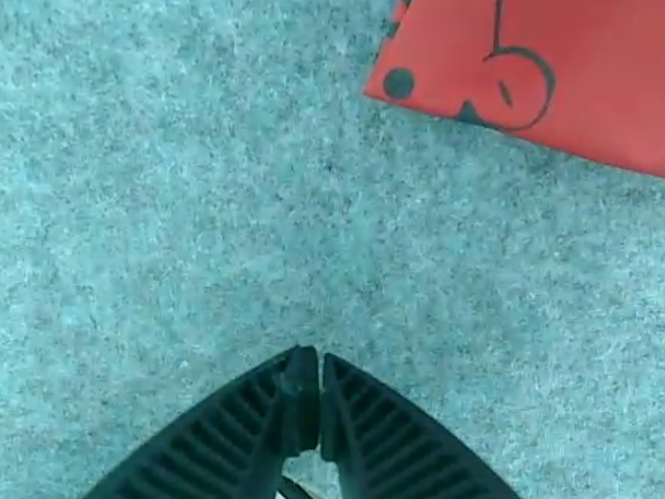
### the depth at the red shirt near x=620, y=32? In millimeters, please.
Approx. 196 millimeters.

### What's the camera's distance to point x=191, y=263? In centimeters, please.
Approx. 23.5 centimeters.

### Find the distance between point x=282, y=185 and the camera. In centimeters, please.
Approx. 22.7 centimeters.

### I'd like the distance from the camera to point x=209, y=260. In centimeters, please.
Approx. 23.4 centimeters.

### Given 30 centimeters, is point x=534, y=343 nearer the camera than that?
Yes.

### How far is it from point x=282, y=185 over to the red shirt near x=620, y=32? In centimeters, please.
Approx. 11.4 centimeters.

